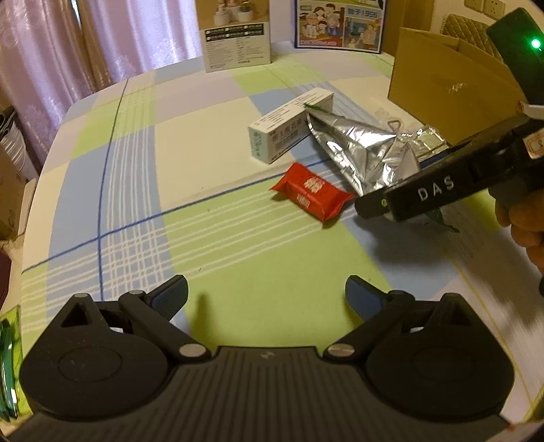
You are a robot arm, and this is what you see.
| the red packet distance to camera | 21 cm |
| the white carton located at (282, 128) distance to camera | 24 cm |
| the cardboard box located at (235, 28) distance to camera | 36 cm |
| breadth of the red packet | 3 cm |
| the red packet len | 6 cm |
